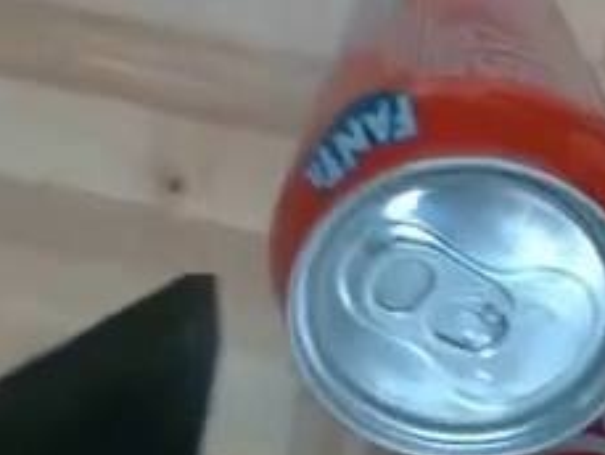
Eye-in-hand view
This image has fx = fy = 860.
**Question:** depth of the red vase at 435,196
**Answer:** Not visible.

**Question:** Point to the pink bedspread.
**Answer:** Not found.

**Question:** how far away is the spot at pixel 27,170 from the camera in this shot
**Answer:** 26.8 cm.

